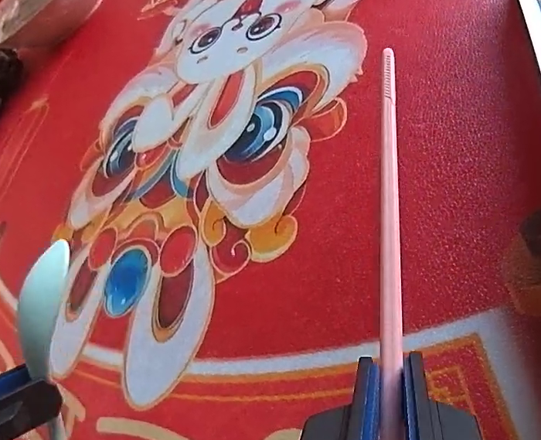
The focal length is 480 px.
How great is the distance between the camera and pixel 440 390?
14.4cm

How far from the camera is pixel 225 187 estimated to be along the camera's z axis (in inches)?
9.67

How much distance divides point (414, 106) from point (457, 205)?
0.06 meters

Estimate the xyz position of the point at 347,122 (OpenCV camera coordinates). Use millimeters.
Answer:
(36, -48, 228)

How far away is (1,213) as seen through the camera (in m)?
0.39

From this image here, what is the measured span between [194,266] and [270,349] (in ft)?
0.21

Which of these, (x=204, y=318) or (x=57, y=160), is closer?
(x=204, y=318)

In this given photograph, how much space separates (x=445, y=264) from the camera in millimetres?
167

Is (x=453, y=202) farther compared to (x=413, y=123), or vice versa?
(x=413, y=123)

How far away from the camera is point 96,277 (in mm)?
266

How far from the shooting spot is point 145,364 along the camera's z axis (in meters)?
0.21

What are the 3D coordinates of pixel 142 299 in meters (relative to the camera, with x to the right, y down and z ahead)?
(-0.066, 0.039, 0.236)

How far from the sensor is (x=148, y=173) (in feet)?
0.95

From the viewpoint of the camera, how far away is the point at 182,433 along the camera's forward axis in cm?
18.6

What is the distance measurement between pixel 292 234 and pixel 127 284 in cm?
10.0

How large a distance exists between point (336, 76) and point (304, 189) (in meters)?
0.07

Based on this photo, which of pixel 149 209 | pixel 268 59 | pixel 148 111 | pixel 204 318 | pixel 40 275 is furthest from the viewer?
pixel 148 111

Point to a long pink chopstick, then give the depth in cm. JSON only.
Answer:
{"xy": [389, 211], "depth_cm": 15.6}
